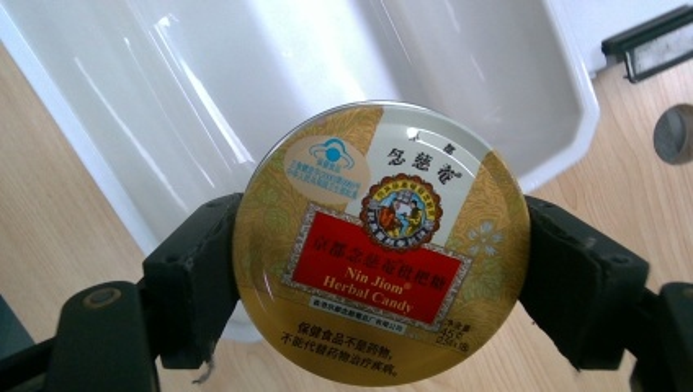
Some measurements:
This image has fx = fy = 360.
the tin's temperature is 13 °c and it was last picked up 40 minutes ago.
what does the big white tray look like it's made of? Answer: shiny plastic
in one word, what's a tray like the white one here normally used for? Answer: storage
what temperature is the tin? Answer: the tin is at 13 °c.
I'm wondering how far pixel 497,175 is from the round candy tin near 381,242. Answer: 3.0cm
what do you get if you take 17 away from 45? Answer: 28
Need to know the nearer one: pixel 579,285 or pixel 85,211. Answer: pixel 579,285
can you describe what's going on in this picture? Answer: a black gripper is holding a round gold tin of nin jiom herbal candy with a red label. behind it there's an empty white tray on a light wood-look surface.
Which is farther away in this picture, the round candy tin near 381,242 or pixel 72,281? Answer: pixel 72,281
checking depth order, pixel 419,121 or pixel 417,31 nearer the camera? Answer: pixel 419,121
